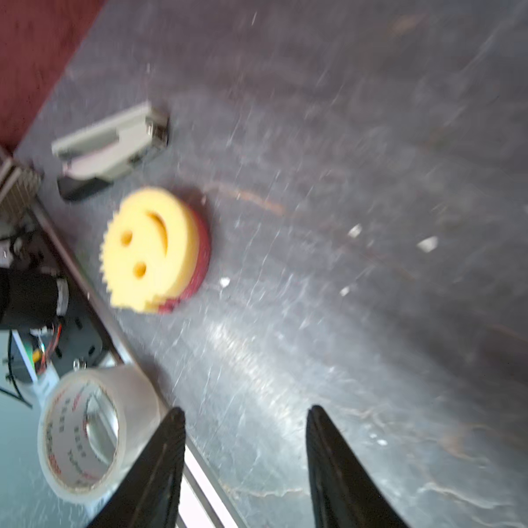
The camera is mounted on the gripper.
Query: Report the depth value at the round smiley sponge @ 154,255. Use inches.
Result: I'd say 10.1 inches.
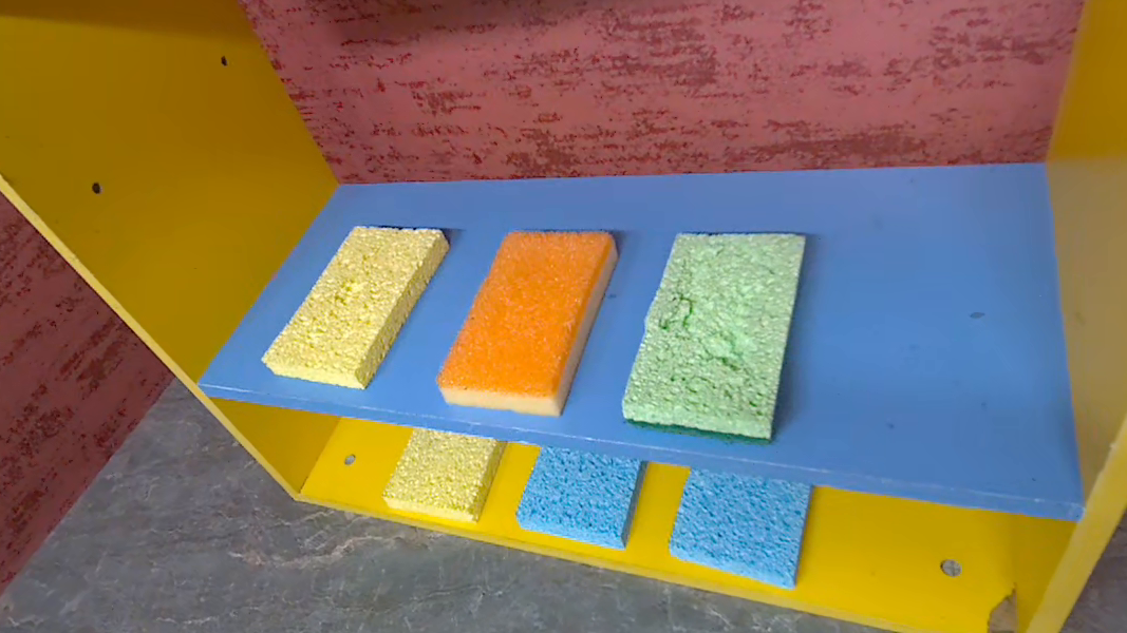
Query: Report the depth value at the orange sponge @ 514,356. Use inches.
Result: I'd say 15.0 inches.
